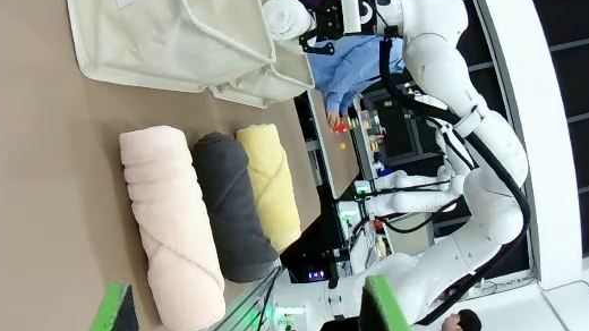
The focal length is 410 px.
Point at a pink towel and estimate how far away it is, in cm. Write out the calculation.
Position in the image: (169, 209)
Edges: (148, 128), (198, 330)
Apparent span = √((198 - 148)² + (330 - 128)²) = 208 px
Real span ≈ 21.2 cm
Depth = focal length × real span / apparent span = 410 × 21.2 / 208 = 41.8 cm
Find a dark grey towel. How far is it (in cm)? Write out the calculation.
Position in the image: (247, 254)
Edges: (214, 132), (253, 279)
Apparent span = √((253 - 214)² + (279 - 132)²) = 152 px
Real span ≈ 20.6 cm
Depth = focal length × real span / apparent span = 410 × 20.6 / 152 = 55.6 cm
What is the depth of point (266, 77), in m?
0.66
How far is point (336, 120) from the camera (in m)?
2.24
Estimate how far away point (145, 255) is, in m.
0.44
